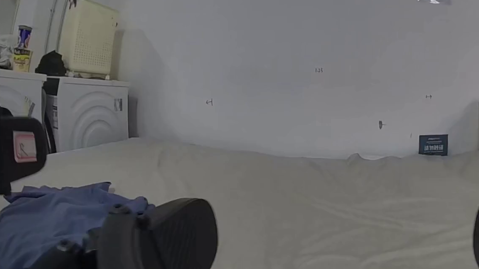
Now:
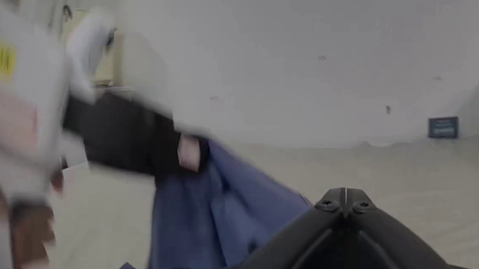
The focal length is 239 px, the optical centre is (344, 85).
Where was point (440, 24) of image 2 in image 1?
[433, 45]
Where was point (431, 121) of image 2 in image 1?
[421, 138]
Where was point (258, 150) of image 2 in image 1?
[250, 155]
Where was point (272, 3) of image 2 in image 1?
[275, 14]
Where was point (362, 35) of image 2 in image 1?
[359, 52]
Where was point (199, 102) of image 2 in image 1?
[193, 105]
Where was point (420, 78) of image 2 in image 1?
[413, 95]
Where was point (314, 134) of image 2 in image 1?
[307, 144]
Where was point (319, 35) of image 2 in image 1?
[317, 48]
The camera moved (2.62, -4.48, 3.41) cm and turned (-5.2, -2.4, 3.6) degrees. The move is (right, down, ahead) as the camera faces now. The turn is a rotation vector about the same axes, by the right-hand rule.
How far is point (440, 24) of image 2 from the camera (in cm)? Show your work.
Match in image 1: (433, 45)
Lens distortion: too large to triangulate
Depth by eye ≈ 120.6 cm
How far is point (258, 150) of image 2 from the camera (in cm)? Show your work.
Match in image 1: (250, 155)
Lens distortion: too large to triangulate
Depth by eye ≈ 109.5 cm
